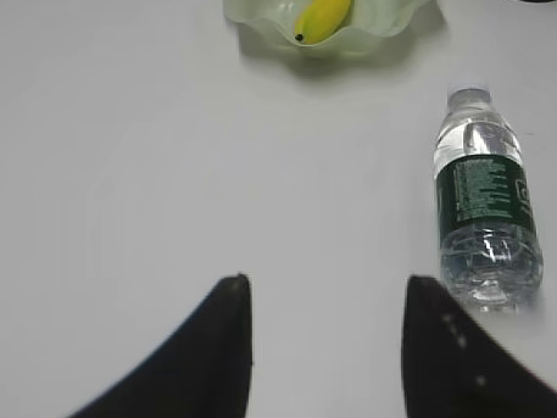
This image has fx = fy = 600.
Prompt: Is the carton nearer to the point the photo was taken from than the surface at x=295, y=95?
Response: I don't see any carton in this image.

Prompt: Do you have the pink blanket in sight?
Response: no

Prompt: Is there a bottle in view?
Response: yes

